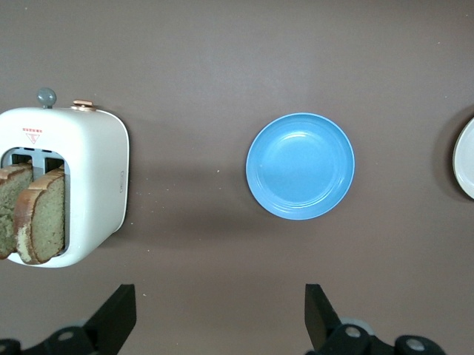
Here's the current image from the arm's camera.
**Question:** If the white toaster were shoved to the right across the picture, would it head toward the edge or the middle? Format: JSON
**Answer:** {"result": "the middle"}

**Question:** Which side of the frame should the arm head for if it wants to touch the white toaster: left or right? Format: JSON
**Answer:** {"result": "left"}

